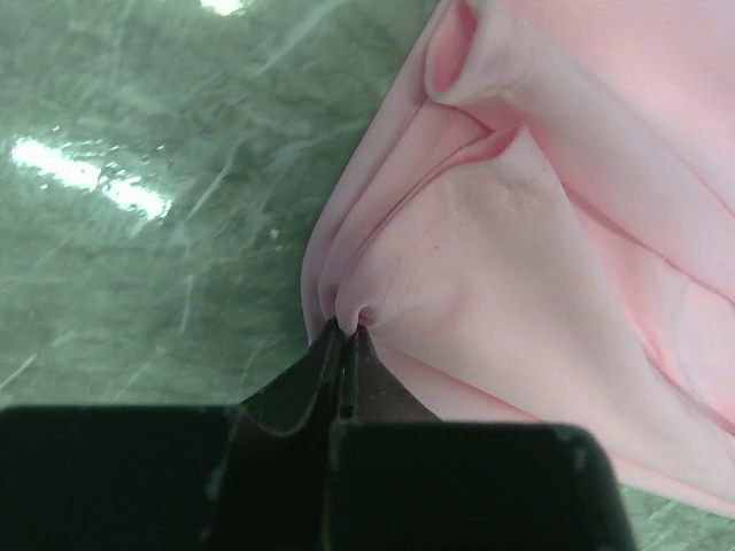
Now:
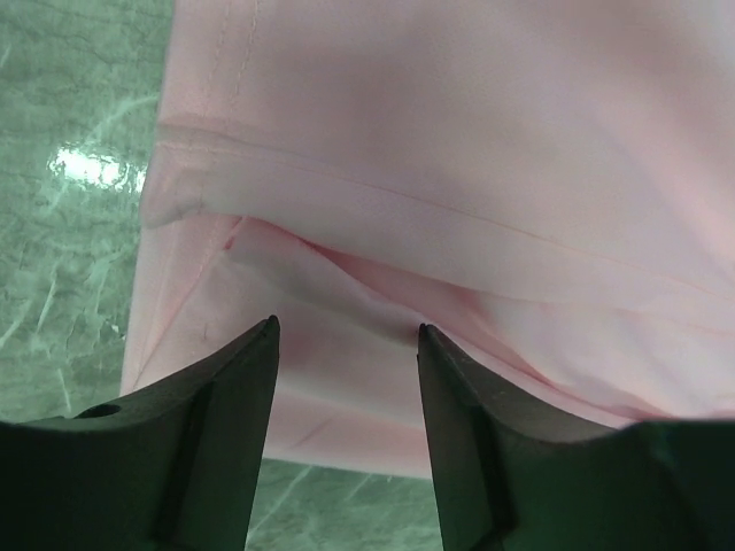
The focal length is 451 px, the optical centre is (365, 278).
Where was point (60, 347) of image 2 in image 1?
[204, 246]
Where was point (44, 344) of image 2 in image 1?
[187, 239]
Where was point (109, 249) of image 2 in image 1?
[306, 134]
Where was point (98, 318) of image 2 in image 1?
[260, 217]
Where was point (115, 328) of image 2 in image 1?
[274, 234]
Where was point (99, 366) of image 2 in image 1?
[237, 280]
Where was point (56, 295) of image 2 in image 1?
[226, 178]
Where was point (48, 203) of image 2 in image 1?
[264, 61]
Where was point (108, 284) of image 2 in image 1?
[288, 176]
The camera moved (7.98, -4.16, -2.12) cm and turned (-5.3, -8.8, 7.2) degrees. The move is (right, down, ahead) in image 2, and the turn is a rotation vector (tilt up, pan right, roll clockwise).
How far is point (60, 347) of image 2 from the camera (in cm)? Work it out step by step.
Match in image 1: (204, 246)
Lens distortion: small
Corrected for the turn = (204, 246) rotated by (5.3, 8.8, -7.2) degrees = (272, 222)
Parallax in x = 272 - 60 = 212 px
Pixels from centre = 272 - 365 = -93 px
Depth = (focal length * move right - pixels from centre * move ahead) / parallax = (451 * 7.98 - (-93) * (-2.12)) / 212 = (3598.98 - 197.16) / 212 = 3401.82 / 212 = 16.0 cm
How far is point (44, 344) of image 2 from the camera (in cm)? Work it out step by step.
Match in image 1: (187, 239)
Lens distortion: small
Corrected for the turn = (187, 239) rotated by (5.3, 8.8, -7.2) degrees = (256, 217)
Parallax in x = 256 - 44 = 212 px
Pixels from centre = 256 - 365 = -109 px
Depth = (focal length * move right - pixels from centre * move ahead) / parallax = (451 * 7.98 - (-109) * (-2.12)) / 212 = (3598.98 - 231.08) / 212 = 3367.9 / 212 = 15.9 cm
